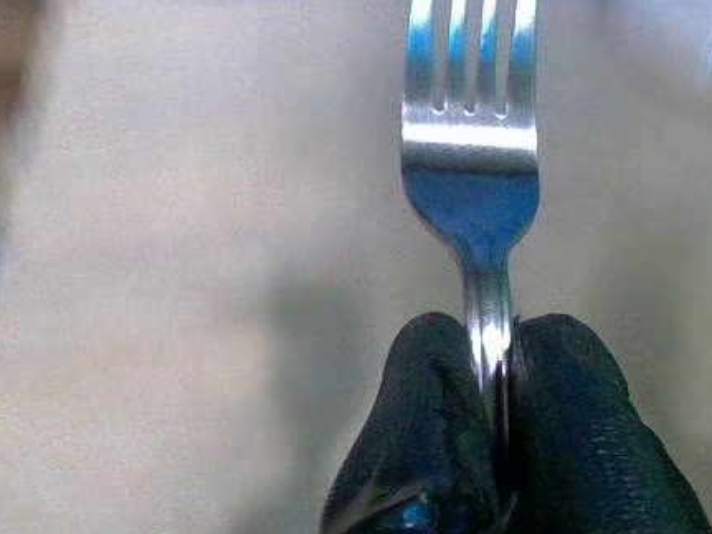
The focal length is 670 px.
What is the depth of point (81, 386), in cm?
18.3
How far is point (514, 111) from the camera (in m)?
0.125
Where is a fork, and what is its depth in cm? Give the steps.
Pixel: (469, 143)
Edge pixels: (405, 191), (537, 191)
Size in the image = 537 − 405 = 132 px
True size ≈ 2.3 cm
Depth = focal length × true size / size in the image = 670 × 2.3 / 132 = 11.7 cm
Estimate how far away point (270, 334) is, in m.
0.196
